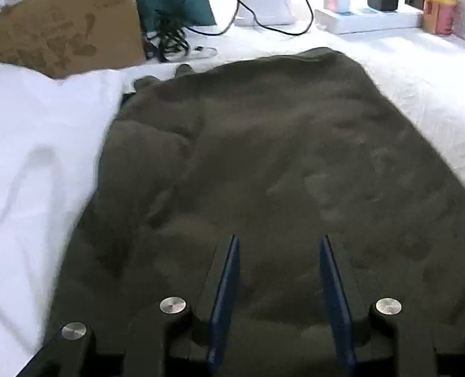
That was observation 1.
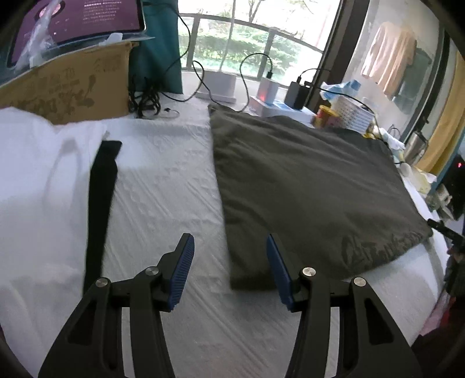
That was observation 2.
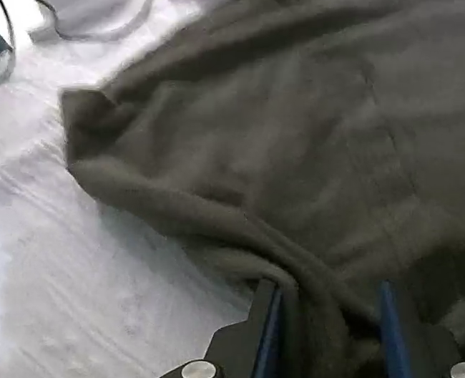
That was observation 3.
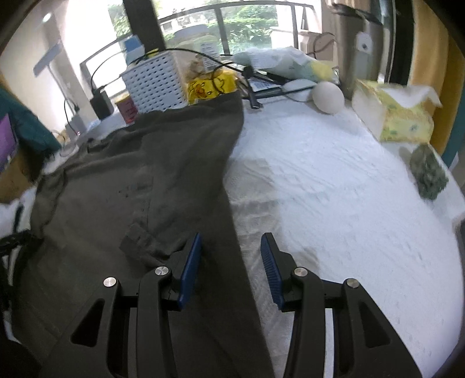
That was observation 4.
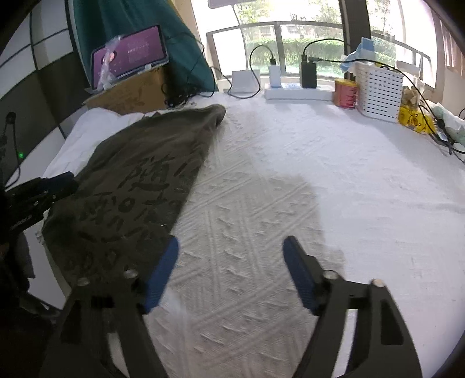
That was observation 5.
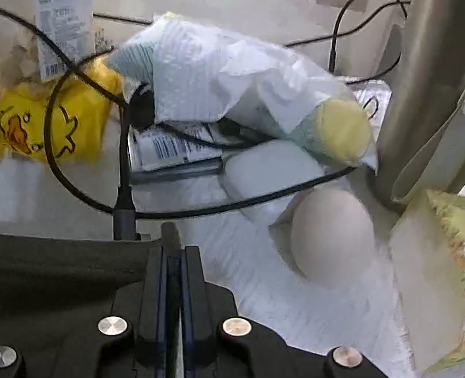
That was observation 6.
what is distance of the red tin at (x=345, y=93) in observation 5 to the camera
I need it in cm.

28.0 cm

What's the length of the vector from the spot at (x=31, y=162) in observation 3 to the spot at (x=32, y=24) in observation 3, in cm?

18.5 cm

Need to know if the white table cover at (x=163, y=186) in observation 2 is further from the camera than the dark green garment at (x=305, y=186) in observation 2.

Nope

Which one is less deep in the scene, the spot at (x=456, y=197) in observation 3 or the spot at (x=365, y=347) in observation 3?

The spot at (x=365, y=347) in observation 3

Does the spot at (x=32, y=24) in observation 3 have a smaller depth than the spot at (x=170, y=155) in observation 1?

Nope

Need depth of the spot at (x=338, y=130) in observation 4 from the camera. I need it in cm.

18.0 cm

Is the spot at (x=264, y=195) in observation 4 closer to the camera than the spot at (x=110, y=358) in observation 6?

Nope

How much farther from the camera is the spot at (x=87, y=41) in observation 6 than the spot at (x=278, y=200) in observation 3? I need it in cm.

3.7 cm

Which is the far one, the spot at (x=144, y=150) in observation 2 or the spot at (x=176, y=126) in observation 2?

The spot at (x=176, y=126) in observation 2

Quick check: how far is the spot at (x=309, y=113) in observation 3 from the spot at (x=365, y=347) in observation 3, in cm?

11.1 cm

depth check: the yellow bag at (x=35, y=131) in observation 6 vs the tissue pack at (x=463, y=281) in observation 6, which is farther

The yellow bag

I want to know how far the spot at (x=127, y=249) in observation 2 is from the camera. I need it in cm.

12.2 cm

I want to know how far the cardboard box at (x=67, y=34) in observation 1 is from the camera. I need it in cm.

31.4 cm

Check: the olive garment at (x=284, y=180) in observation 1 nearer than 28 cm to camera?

Yep

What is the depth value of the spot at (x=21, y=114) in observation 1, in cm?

24.4 cm

